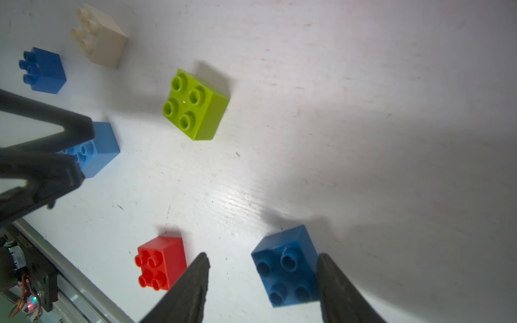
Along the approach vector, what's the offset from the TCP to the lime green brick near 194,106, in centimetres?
4.9cm
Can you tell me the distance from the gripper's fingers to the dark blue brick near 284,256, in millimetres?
14mm
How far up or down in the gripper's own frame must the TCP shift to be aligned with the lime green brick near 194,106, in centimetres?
6.6cm up
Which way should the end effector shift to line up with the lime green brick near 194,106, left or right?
left
